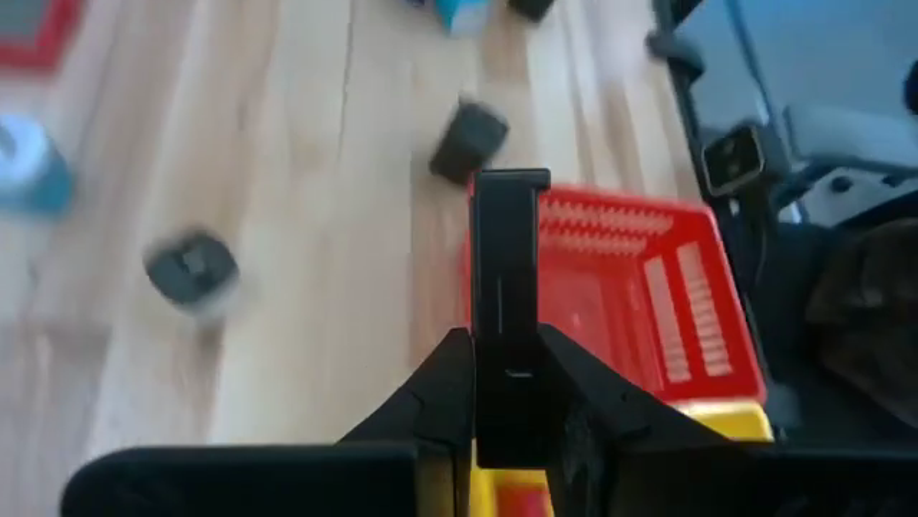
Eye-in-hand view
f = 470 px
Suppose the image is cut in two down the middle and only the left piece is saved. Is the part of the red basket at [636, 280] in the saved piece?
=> No.
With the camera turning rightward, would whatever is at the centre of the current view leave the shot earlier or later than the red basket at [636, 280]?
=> Earlier.
